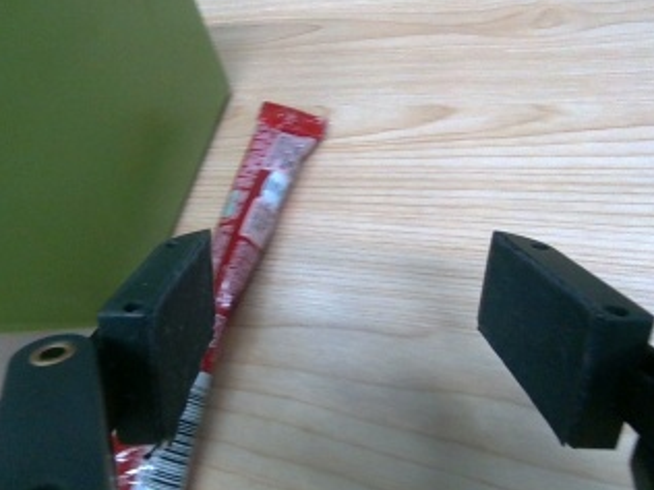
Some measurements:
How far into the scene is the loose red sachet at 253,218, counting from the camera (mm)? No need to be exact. The loose red sachet at 253,218 sits about 148 millimetres away.
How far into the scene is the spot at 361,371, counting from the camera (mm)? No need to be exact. The spot at 361,371 sits about 130 millimetres away.
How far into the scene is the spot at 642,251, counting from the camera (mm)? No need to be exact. The spot at 642,251 sits about 136 millimetres away.
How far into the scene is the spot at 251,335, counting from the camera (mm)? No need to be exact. The spot at 251,335 sits about 141 millimetres away.
